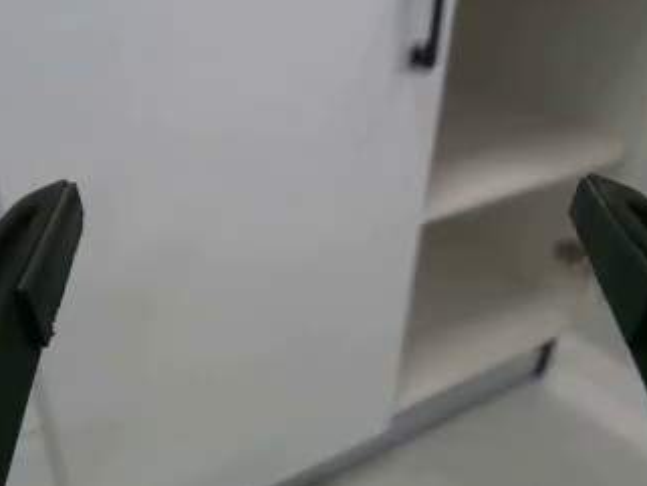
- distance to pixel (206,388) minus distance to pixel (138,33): 18.4 cm.
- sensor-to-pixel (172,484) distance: 65.4 cm.
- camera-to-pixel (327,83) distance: 53.5 cm.
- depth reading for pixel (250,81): 49.5 cm.
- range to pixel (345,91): 55.0 cm.
